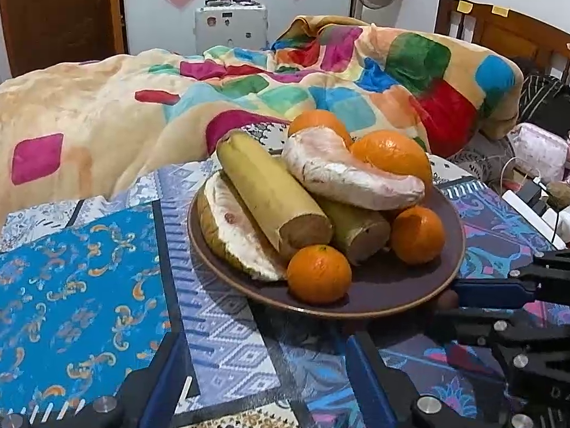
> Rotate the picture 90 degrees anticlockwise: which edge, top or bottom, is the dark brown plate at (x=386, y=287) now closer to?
top
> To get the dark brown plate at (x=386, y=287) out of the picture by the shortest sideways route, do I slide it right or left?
right
